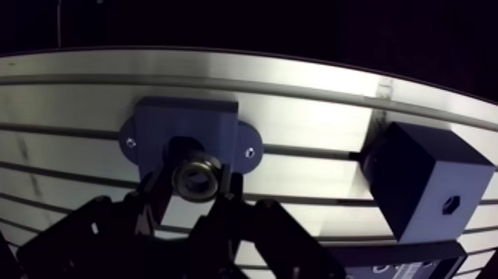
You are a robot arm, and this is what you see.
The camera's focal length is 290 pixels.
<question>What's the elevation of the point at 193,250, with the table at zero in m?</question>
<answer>0.14 m</answer>
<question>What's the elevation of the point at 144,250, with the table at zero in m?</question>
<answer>0.14 m</answer>
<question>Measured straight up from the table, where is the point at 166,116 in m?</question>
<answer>0.02 m</answer>
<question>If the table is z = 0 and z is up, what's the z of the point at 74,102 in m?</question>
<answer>0.00 m</answer>
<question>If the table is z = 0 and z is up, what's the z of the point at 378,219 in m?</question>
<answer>0.00 m</answer>
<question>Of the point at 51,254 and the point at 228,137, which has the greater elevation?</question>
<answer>the point at 51,254</answer>
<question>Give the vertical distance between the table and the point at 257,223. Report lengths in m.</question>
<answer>0.11 m</answer>
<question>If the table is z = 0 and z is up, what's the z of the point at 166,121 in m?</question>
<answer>0.02 m</answer>
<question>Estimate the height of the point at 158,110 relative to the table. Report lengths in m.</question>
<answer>0.02 m</answer>
